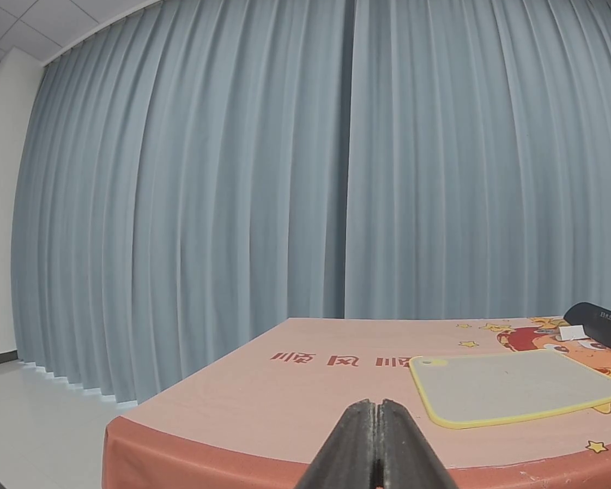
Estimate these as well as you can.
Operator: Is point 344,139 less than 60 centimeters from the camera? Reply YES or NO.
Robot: NO
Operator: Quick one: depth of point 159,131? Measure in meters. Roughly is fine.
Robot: 1.49 meters
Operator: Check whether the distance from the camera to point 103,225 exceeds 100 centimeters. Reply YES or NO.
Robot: YES
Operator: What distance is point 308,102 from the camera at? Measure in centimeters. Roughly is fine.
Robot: 127 centimeters
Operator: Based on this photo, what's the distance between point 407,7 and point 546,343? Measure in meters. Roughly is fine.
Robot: 1.69 meters
